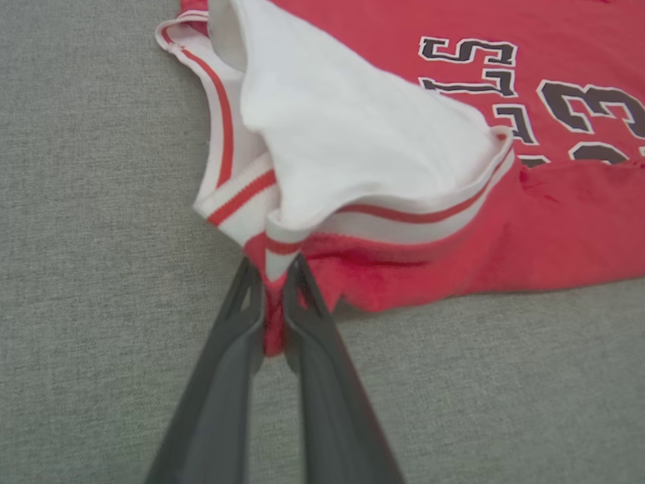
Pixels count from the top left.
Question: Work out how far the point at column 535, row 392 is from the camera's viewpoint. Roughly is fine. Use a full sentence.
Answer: The scene depth at the point at column 535, row 392 is 0.17 metres.

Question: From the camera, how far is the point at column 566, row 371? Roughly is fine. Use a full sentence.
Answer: The point at column 566, row 371 lies at roughly 0.18 metres from the camera.

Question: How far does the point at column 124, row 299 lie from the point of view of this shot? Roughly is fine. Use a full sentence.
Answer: Relative to the camera, the point at column 124, row 299 sits at a depth of 0.13 metres.

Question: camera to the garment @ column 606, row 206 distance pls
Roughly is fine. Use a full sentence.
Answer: From the look of it, the garment @ column 606, row 206 is 0.21 metres from the camera.

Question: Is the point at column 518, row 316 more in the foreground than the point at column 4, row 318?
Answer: Nope

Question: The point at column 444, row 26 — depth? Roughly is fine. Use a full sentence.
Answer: The distance between the lens and the point at column 444, row 26 is 0.24 metres.

